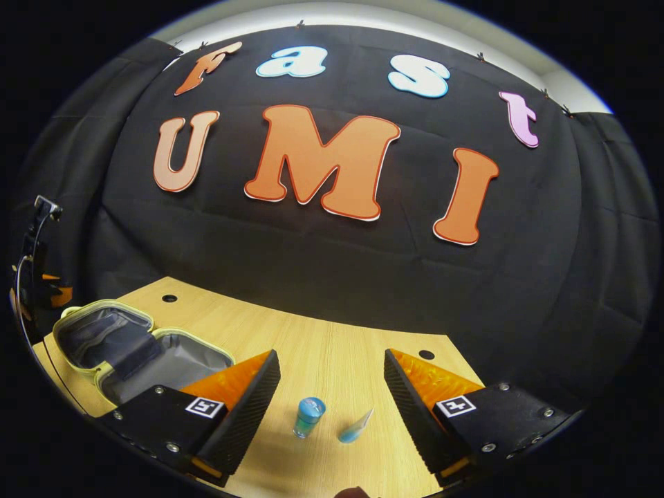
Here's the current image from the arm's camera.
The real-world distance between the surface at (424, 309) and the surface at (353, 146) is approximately 0.570 meters.
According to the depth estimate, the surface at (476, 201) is 0.504 meters from the camera.
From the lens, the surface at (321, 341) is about 0.578 meters away.
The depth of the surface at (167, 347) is 0.341 meters.
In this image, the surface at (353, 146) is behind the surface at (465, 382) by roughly 0.415 meters.
